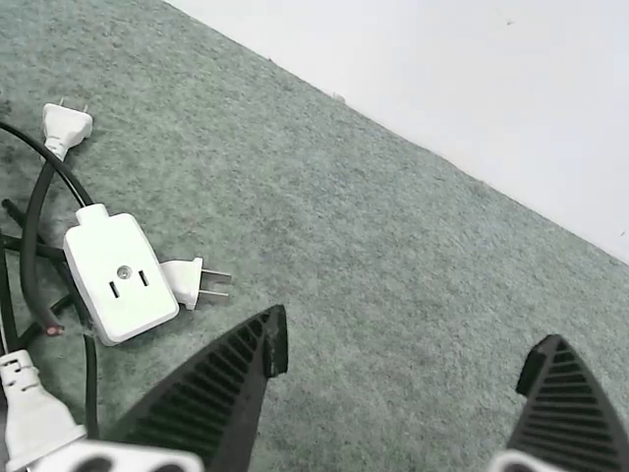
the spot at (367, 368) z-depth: 24.0 centimeters
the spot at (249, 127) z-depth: 34.3 centimeters
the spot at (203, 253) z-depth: 24.8 centimeters
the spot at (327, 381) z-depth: 22.4 centimeters
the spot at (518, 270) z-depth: 36.9 centimeters
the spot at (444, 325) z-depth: 28.9 centimeters
